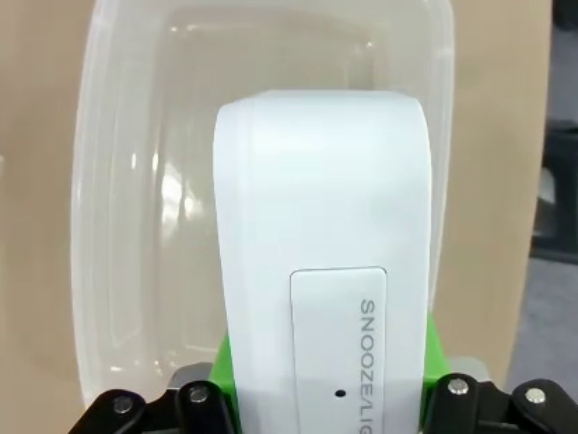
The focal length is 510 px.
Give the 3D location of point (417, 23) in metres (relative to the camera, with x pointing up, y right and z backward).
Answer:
(0.113, 0.074, -0.277)

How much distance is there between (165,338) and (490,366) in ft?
0.911

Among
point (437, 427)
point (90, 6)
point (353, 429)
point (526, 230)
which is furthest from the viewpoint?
point (526, 230)

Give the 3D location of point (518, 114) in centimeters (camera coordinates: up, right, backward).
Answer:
(8.2, 18.6, -38.0)

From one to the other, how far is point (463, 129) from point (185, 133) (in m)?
0.217

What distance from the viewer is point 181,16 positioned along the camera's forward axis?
35.6cm

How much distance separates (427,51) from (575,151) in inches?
29.87

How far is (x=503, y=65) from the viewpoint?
37.4 centimetres

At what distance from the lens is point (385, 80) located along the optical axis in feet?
1.197

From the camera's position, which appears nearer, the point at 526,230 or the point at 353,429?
the point at 353,429

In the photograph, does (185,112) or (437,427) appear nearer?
(437,427)

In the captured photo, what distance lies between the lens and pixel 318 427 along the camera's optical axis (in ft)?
0.377

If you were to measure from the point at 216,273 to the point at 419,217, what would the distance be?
12.45 inches

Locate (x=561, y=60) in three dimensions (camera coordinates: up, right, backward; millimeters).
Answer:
(446, 786, -1280)

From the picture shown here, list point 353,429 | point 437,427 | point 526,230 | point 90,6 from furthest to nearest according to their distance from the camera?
point 526,230
point 90,6
point 353,429
point 437,427

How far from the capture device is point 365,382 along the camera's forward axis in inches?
4.36

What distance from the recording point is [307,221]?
101 mm

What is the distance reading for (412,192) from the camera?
99 millimetres

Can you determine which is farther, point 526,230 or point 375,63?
point 526,230

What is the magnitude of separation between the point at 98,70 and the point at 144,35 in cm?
7.6

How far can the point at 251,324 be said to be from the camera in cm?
10.8

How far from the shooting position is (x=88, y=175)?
10.89 inches

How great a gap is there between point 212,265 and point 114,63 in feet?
0.591
